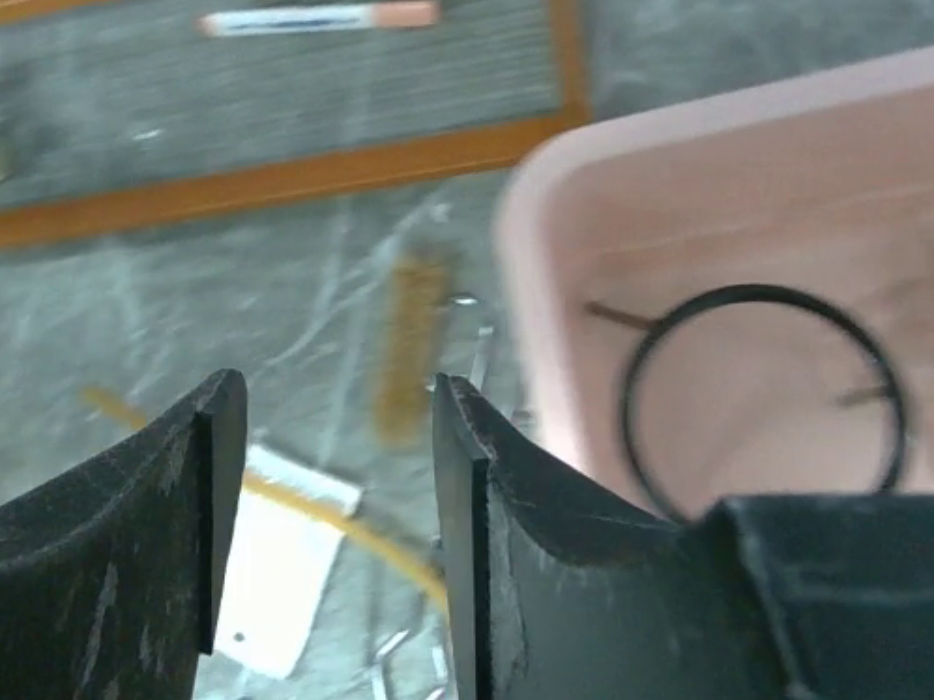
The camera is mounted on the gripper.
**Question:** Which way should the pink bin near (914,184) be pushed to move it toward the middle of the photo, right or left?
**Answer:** left

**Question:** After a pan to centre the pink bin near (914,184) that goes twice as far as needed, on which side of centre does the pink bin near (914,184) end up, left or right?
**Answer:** left

